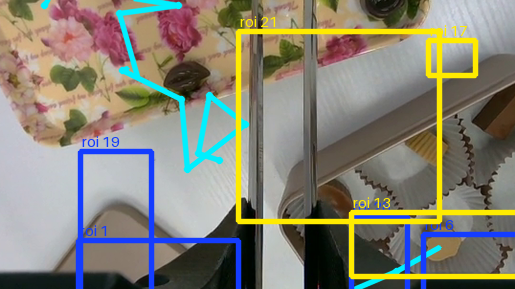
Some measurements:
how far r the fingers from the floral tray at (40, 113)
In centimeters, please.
23.6 centimetres.
